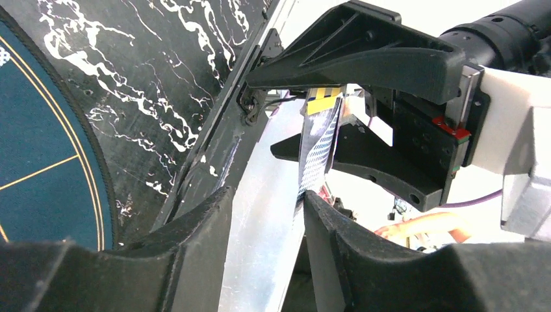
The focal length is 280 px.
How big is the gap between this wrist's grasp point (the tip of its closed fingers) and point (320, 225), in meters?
0.05

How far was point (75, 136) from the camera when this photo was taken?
26.9cm

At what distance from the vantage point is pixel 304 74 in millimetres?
163

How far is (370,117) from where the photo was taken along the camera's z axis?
233mm

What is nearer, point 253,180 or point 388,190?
point 388,190

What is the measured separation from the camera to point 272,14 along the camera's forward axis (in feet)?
1.90

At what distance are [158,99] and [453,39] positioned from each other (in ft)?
1.03

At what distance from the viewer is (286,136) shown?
2.327 ft

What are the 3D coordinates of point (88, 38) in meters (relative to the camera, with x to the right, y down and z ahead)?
(-0.178, -0.119, 0.273)

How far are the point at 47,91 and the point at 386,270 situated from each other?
0.30 metres

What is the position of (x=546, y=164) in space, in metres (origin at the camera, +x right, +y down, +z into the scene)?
(0.094, 0.002, 0.094)

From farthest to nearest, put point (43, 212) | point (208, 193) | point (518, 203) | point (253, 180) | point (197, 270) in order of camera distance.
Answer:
point (253, 180) > point (208, 193) > point (43, 212) > point (518, 203) > point (197, 270)

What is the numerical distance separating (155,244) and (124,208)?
298 millimetres

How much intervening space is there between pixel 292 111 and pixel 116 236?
508 mm

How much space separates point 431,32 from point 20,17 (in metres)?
0.77

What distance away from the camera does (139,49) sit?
1.058 feet

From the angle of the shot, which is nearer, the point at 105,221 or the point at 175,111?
the point at 105,221

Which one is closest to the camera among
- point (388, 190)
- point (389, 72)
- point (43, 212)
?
point (389, 72)

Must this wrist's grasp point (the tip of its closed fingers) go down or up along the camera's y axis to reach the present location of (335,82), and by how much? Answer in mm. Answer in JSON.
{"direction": "up", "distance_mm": 60}

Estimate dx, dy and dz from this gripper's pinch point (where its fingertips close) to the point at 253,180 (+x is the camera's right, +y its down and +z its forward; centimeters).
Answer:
(-3.4, 2.8, 44.5)

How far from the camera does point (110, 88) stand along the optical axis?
298mm

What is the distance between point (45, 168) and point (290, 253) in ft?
2.34

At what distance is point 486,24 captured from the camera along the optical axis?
0.17m

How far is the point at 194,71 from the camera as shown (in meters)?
0.41

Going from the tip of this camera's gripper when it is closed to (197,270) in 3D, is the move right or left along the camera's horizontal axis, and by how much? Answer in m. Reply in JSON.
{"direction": "left", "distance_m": 0.019}

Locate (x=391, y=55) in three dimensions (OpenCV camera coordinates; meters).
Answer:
(0.056, -0.048, 0.129)
